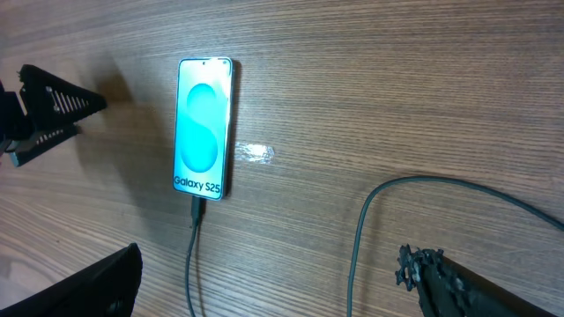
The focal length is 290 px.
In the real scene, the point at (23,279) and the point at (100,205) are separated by 9.7 in, point to point.
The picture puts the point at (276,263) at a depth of 11.2 in.
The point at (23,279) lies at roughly 18.7 in from the camera.
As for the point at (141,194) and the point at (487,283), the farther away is the point at (141,194).
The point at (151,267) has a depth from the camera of 14.0 in.
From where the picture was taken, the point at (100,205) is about 15.2 in away.
